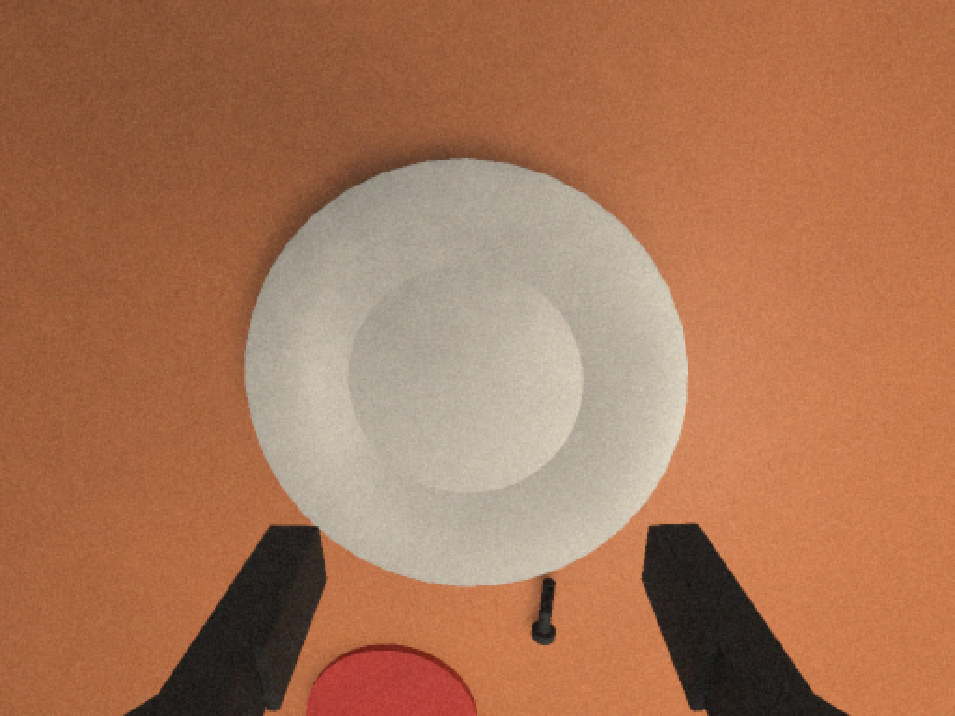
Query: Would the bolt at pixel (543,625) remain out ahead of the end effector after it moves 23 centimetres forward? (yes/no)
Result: No.
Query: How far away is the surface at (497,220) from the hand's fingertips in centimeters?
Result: 13
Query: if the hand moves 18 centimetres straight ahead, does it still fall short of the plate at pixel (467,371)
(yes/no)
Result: No.
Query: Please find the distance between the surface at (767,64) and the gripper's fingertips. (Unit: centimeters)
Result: 20
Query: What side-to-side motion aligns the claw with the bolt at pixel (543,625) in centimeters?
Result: 3 to the right
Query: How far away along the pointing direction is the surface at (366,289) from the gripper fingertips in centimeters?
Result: 12
